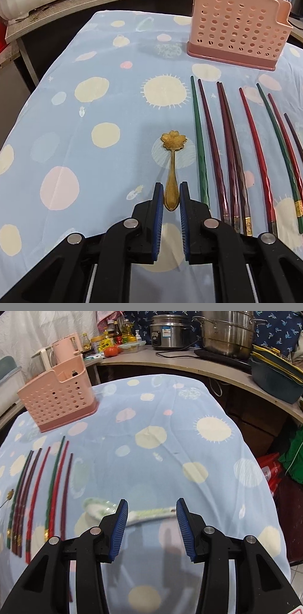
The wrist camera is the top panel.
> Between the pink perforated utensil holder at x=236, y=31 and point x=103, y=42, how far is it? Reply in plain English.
Just about 253 millimeters.
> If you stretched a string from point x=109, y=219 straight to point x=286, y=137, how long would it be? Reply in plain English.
Around 240 millimeters.
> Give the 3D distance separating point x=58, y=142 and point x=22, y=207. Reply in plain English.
roughly 89 millimeters
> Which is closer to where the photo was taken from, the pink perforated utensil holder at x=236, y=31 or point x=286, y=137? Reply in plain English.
That's point x=286, y=137.
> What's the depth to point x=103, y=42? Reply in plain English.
I'd estimate 316 millimeters.
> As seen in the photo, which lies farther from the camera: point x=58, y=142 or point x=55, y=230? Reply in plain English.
Point x=58, y=142 sits farther back.
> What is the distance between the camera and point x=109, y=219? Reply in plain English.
Around 162 millimeters.
